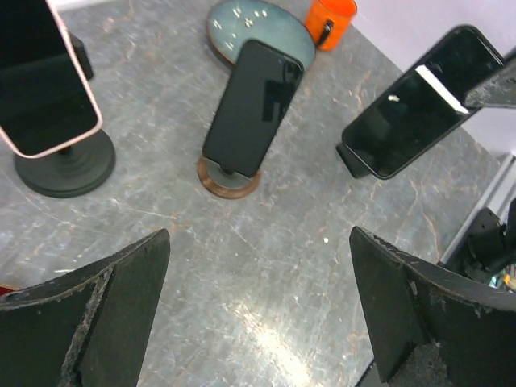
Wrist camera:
Input: A person stands opposite the camera, facing it. Is 'reach right from the black phone at 266,76' the right advice for getting the dark-cased phone at 49,109? Format: JSON
Output: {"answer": "yes"}
Input: Someone directly in front of the camera, looking back at it, wants to face the dark-cased phone at 49,109. Should they turn right or left? Format: JSON
Output: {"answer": "right"}
